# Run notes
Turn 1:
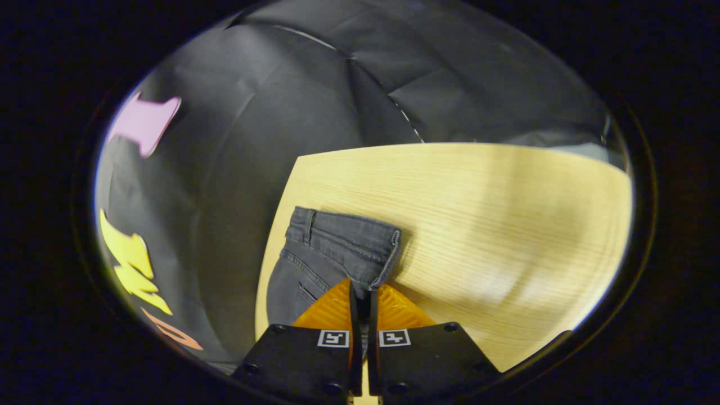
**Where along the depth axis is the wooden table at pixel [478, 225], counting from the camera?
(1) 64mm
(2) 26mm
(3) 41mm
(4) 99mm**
(4)

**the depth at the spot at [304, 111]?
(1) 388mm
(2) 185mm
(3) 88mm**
(1)

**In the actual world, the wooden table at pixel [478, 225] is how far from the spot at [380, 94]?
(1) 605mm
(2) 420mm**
(1)

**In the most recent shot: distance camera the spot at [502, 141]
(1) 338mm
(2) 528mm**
(2)

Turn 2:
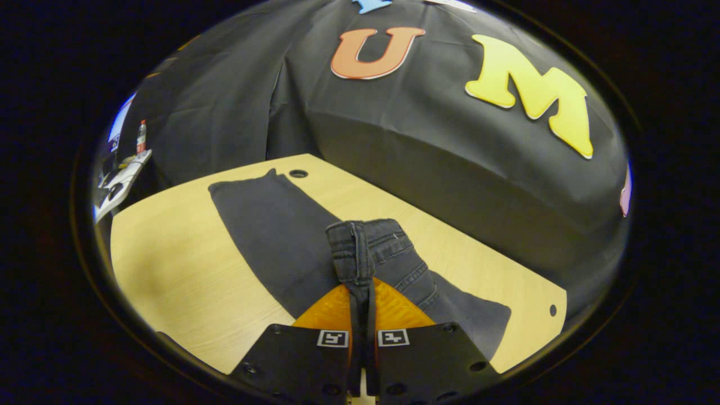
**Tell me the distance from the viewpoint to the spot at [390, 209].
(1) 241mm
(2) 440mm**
(2)

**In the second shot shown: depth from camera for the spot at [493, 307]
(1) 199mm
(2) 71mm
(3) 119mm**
(1)

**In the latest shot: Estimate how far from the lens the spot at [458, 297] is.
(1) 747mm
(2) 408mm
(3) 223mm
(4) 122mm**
(3)

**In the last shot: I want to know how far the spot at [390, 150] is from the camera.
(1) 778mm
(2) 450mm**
(2)

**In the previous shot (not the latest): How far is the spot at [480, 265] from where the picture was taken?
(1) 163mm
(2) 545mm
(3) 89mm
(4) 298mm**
(3)

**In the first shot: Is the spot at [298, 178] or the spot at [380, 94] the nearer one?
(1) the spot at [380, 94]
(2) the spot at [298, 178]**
(2)

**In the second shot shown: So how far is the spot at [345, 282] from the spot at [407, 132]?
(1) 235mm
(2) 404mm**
(2)

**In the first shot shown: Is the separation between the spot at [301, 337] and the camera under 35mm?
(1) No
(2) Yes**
(1)

